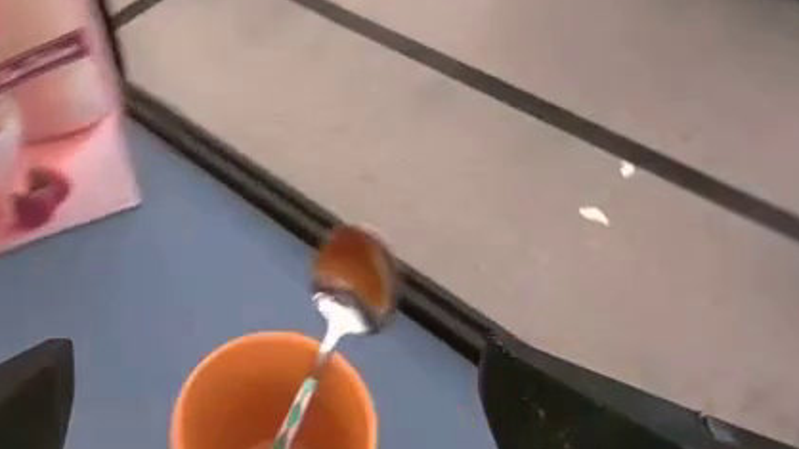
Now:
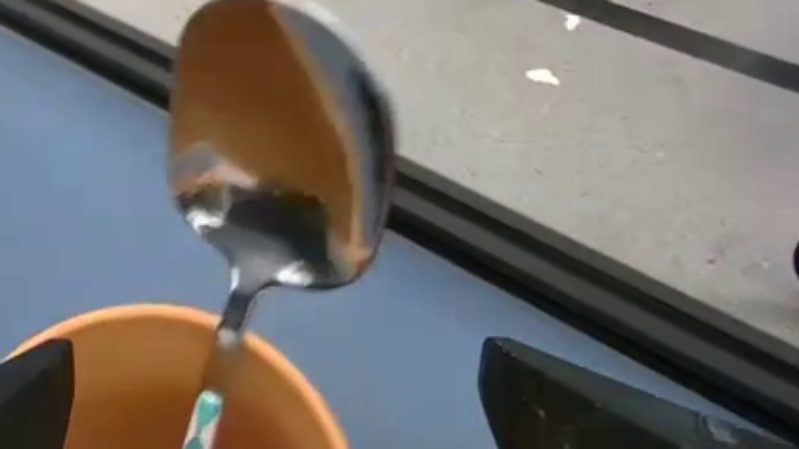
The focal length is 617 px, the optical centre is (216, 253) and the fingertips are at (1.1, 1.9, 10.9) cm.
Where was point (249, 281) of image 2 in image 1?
[337, 331]
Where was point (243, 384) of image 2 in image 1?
[328, 380]
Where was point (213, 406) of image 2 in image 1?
[311, 386]
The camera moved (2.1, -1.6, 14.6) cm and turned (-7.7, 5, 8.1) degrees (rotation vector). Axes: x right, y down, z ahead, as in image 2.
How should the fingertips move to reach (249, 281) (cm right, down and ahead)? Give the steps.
Match in image 1: (337, 331)
Lens distortion: too large to triangulate
Depth ≈ 10.8 cm
Right of the camera = (x − centre x) × depth ÷ focal length = (249 − 216) × 10.8 ÷ 617 = 0.6 cm
Down from the camera = (y − centre y) × depth ÷ focal length = (281 − 253) × 10.8 ÷ 617 = 0.5 cm
Offset = (right, down, depth) − fingertips = (0.6, 0.5, 10.8) − (1.1, 1.9, 10.9) = (-0.5, -1.4, -0.1) cm
Would the fingertips close on that exact spot? maybe
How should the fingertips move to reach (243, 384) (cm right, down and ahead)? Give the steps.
Match in image 1: (328, 380)
Lens distortion: small
Corrected for the turn = (328, 380) rotated by (7.7, -5, -8.1) degrees = (282, 282)
Parallax in y = 282 − 384 = -102 px
Pixels from centre = 282 − 253 = 29 px
Depth = (focal length × move down − pixels from centre × move ahead) ÷ parallax = (617 × (-1.6) − 29 × 14.6) ÷ (-102) = (-987.2 − 423.4) ÷ (-102) = -1410.6 ÷ (-102) = 13.8 cm
Right of the camera = (x − centre x) × depth ÷ focal length = (243 − 216) × 13.8 ÷ 617 = 0.6 cm
Down from the camera = (y − centre y) × depth ÷ focal length = (384 − 253) × 13.8 ÷ 617 = 2.9 cm
Offset = (right, down, depth) − fingertips = (0.6, 2.9, 13.8) − (1.1, 1.9, 10.9) = (-0.5, 1.0, 2.9) cm
Would the fingertips close on that exact spot? no
